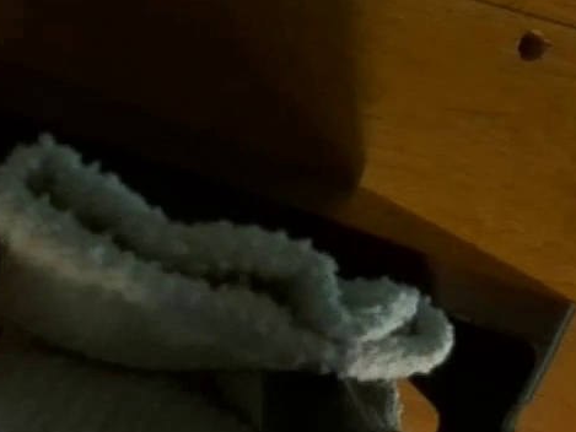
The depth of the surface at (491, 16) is 31.1 centimetres.
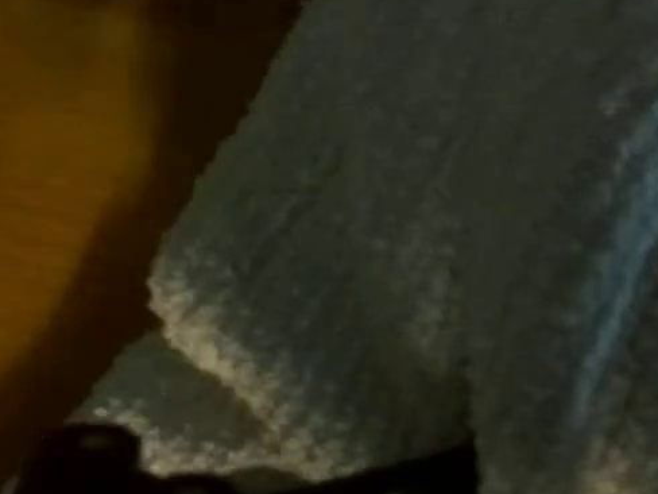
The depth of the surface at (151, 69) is 18.8 centimetres.
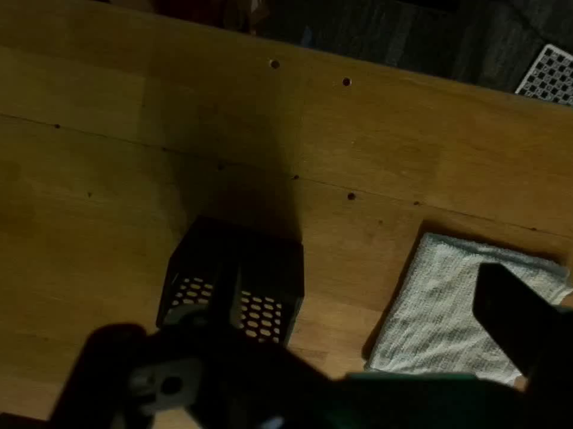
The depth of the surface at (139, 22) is 46.6 centimetres.
